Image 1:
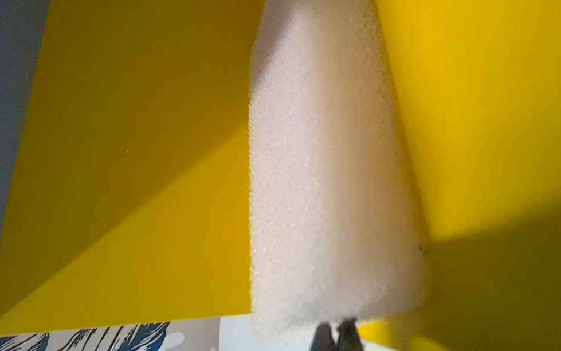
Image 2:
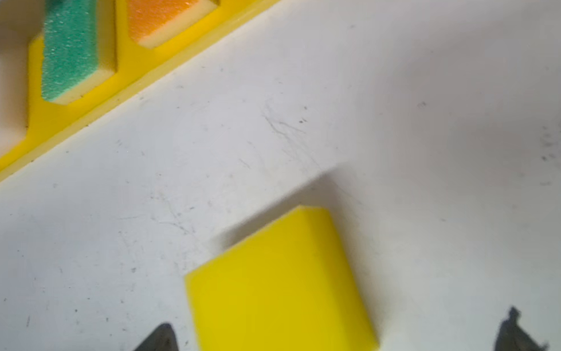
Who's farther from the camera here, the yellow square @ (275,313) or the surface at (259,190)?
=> surface at (259,190)
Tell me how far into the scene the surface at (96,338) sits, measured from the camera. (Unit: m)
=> 0.325
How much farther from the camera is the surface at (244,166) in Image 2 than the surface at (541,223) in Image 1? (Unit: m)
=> 0.196
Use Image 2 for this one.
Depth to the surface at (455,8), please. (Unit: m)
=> 0.180
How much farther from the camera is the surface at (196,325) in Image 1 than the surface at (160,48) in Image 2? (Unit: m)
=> 0.279
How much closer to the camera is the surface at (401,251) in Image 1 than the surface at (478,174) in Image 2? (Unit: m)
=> 0.083
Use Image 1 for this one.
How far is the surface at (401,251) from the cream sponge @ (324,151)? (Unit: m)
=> 0.028
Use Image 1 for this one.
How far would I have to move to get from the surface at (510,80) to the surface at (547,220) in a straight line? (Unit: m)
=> 0.023
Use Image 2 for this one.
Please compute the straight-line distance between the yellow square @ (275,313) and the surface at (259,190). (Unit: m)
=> 0.072
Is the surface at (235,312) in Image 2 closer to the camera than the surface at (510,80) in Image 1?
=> no
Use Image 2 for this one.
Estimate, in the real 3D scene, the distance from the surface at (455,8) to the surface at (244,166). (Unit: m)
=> 0.153
